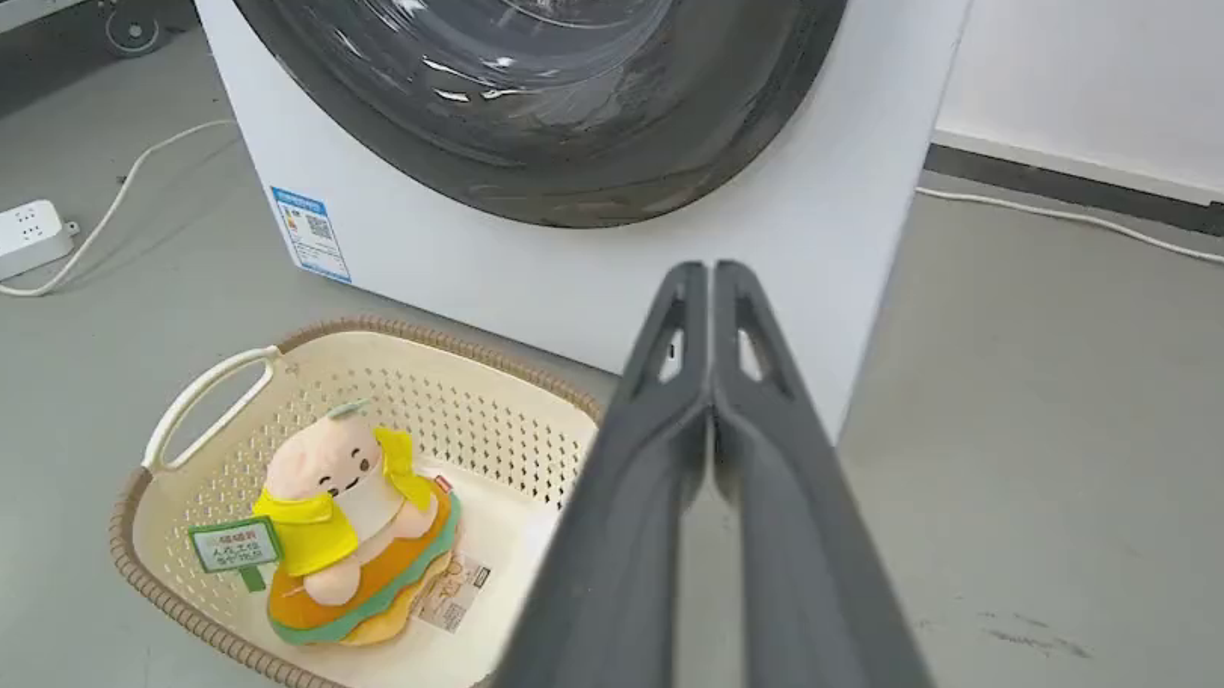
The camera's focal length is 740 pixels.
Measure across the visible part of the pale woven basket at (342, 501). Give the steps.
Actual span ≈ 25.4 cm
Edges: (266, 676), (419, 328)
Apparent span = sqrt((419 - 266)^2 + (676 - 328)^2) = 380 px
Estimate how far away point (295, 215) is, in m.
0.74
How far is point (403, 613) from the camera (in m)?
0.53
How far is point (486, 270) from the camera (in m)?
0.68
